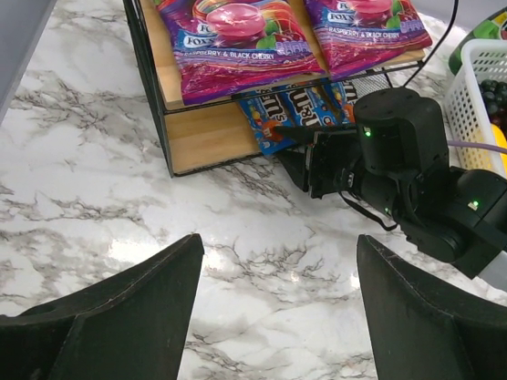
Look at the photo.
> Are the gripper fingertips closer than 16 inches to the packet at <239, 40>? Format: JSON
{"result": true}
